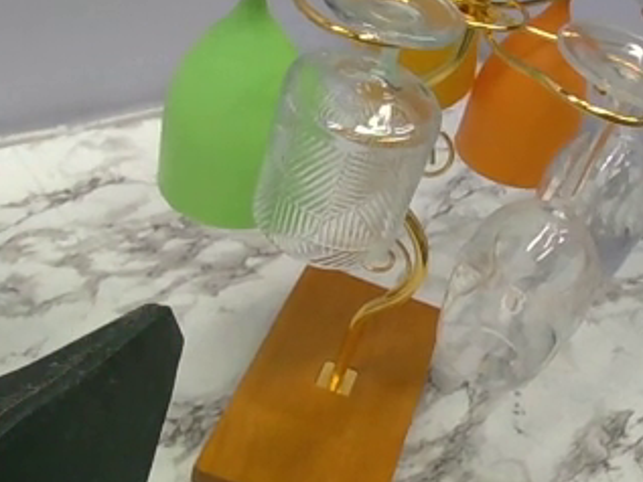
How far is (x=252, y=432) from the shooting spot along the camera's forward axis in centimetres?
53.7

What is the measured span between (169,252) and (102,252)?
0.050 meters

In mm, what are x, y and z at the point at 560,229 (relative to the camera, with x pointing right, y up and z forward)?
(111, 5, 357)

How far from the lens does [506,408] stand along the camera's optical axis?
2.009 feet

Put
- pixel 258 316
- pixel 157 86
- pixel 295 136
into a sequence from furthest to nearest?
pixel 157 86, pixel 258 316, pixel 295 136

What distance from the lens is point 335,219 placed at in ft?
1.076

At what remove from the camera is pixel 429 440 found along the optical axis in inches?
22.74

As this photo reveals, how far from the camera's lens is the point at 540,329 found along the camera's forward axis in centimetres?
37.4

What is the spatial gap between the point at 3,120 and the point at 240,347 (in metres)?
0.314

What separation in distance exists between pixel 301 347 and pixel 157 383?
45.5cm

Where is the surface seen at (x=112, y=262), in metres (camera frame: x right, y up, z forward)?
(-0.160, -0.016, 0.655)

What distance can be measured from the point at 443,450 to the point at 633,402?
0.187 m

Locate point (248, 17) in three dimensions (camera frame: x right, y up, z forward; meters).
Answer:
(-0.034, 0.108, 0.392)

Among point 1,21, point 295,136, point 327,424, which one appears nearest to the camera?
point 295,136

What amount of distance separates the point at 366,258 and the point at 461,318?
0.073 m

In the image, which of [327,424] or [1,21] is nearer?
[327,424]

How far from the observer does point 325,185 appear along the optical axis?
0.321 metres

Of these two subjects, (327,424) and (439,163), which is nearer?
(327,424)

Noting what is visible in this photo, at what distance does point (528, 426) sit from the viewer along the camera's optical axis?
1.975ft

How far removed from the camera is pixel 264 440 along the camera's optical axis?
1.748 ft

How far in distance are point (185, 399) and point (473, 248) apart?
27.3 cm

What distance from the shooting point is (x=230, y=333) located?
622 millimetres

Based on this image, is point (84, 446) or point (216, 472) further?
point (216, 472)
